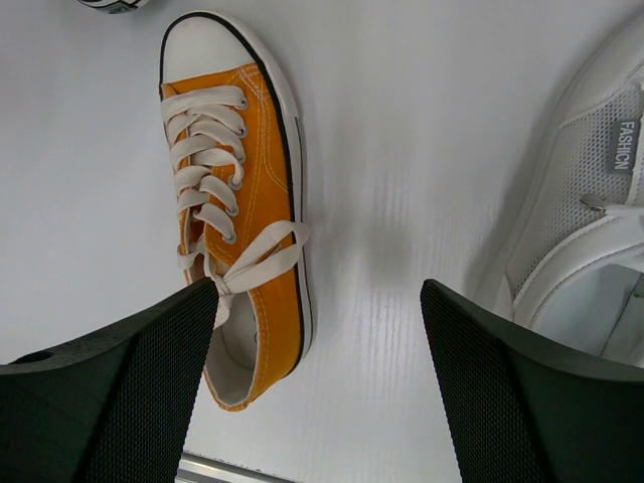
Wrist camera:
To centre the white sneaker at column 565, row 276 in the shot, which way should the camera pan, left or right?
right

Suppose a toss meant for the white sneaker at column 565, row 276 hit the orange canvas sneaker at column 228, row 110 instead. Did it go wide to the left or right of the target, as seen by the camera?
left

